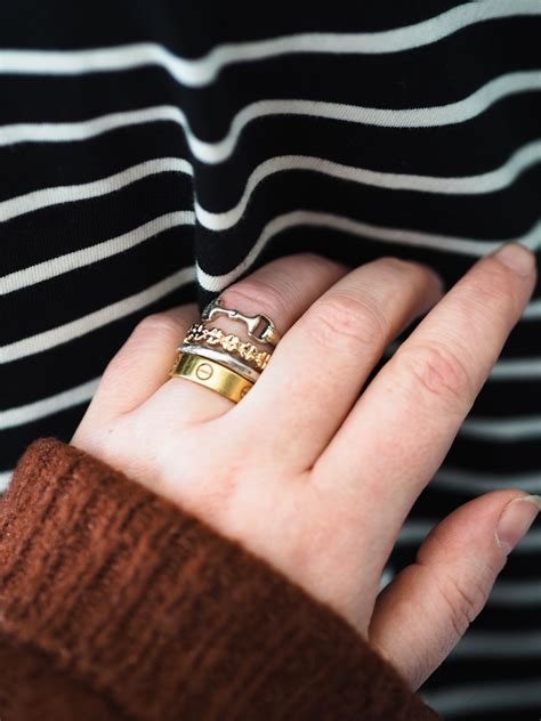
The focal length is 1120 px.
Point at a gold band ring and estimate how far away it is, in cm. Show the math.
Pixel: (211, 375)
Endpoints: (176, 361), (248, 391)
Size in pixels = √((248 − 176)² + (391 − 361)²) = 78 px
Real size ≈ 1.8 cm
Depth = focal length × real size ÷ size in pixels = 1120 × 1.8 ÷ 78 = 25.8 cm
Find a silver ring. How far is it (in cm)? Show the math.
Pixel: (221, 359)
Endpoints: (182, 343), (259, 375)
Size in pixels = √((259 − 182)² + (375 − 343)²) = 83 px
Real size ≈ 1.9 cm
Depth = focal length × real size ÷ size in pixels = 1120 × 1.9 ÷ 83 = 25.6 cm
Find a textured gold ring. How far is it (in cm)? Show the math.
Pixel: (227, 345)
Endpoints: (188, 329), (268, 361)
Size in pixels = √((268 − 188)² + (361 − 329)²) = 86 px
Real size ≈ 1.9 cm
Depth = focal length × real size ÷ size in pixels = 1120 × 1.9 ÷ 86 = 24.7 cm
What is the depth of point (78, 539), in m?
0.229
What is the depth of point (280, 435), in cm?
24.3
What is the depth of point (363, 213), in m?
0.263
